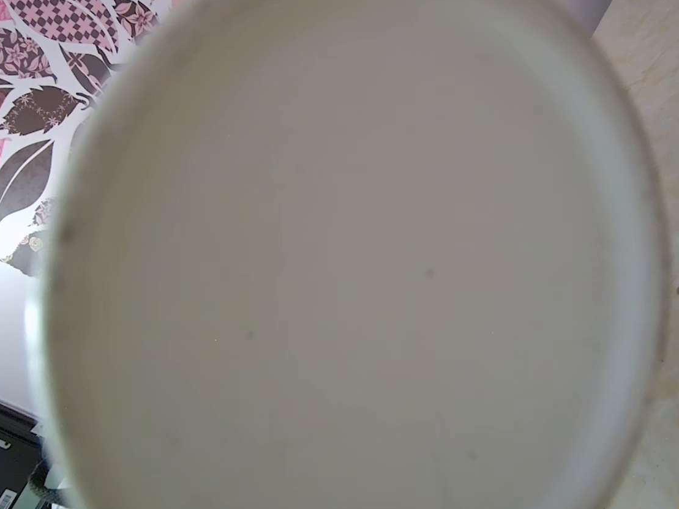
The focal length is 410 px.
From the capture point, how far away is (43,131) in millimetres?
581

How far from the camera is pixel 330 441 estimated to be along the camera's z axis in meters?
0.091

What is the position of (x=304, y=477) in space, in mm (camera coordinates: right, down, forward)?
(-8, 43, 87)

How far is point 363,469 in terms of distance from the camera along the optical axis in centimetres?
9.1

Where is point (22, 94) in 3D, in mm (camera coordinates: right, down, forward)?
(-462, -219, 569)

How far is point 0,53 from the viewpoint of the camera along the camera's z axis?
55.6 centimetres

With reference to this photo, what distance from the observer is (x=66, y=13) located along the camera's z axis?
0.559m

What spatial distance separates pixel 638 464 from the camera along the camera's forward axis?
0.297 metres

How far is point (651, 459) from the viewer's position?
29.1cm

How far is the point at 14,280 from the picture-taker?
0.611m

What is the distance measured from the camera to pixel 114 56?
0.577 m
